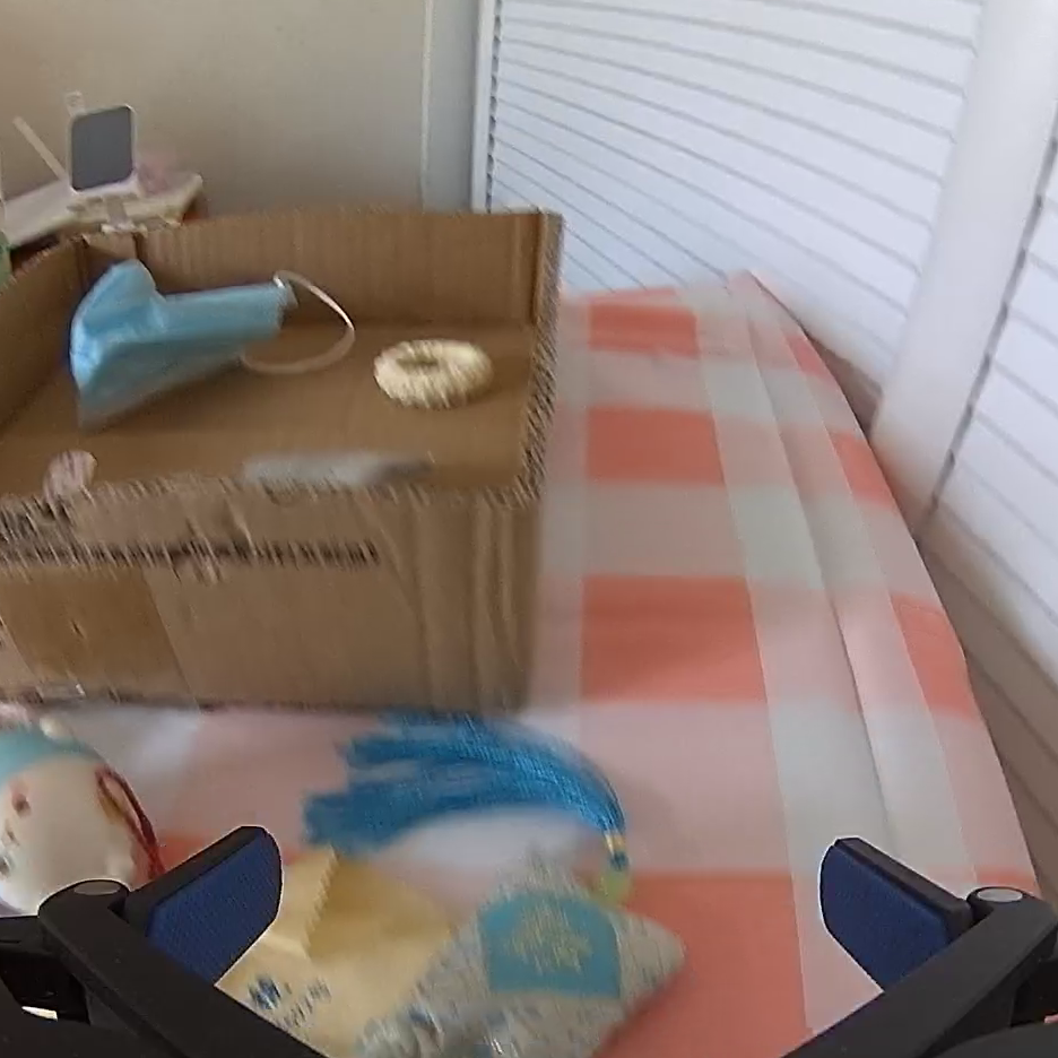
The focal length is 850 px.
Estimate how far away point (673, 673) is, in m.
0.253
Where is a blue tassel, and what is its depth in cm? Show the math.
Pixel: (415, 770)
Opposite edges: (351, 775), (623, 816)
Span in pixels = √((623 - 351)² + (816 - 775)²) = 275 px
Actual span ≈ 7.4 cm
Distance = focal length · actual span / span in pixels = 850 · 7.4 / 275 = 22.9 cm
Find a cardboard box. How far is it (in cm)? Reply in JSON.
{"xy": [171, 581], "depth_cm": 19.6}
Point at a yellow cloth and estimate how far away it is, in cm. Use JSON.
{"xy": [353, 938], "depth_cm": 18.6}
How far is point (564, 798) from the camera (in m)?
0.219
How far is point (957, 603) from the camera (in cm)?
36.2
